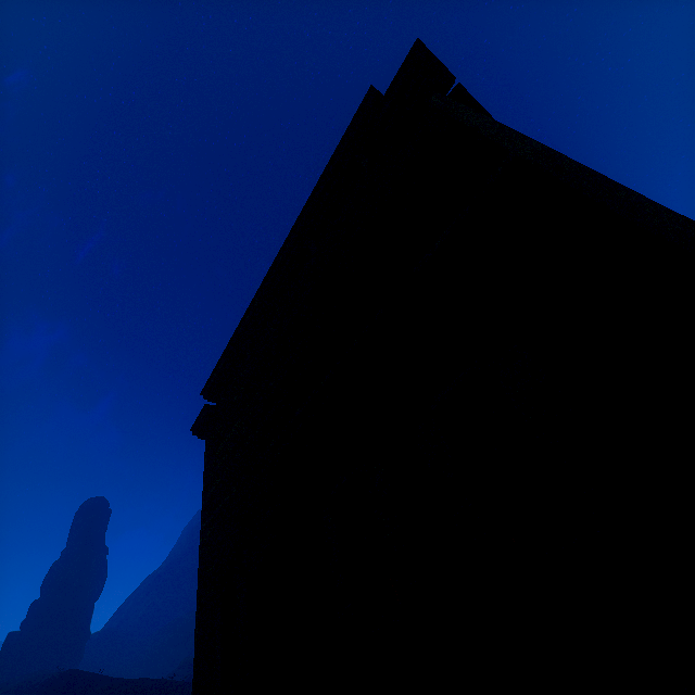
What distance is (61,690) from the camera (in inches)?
1344

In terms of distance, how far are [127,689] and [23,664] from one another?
35.1 m

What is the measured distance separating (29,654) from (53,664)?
3665 mm

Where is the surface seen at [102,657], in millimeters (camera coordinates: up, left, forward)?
(-58104, 45893, 65125)

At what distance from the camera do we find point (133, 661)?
63781 mm

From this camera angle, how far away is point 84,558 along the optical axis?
61.5 metres

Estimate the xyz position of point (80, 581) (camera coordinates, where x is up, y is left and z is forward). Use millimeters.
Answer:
(-39859, 45408, 59188)

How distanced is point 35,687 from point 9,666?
22160mm

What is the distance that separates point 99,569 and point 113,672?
17706 mm

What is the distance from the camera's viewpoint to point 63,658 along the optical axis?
5288cm

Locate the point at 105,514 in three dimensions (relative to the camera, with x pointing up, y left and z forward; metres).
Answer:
(-33.34, 48.32, 69.50)

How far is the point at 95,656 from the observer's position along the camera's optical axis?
64.9 metres

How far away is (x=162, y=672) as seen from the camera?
59.2 m

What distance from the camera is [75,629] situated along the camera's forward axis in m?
54.9

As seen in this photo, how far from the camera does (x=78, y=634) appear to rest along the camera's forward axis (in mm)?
55062

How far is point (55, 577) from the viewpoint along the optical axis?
58969 mm
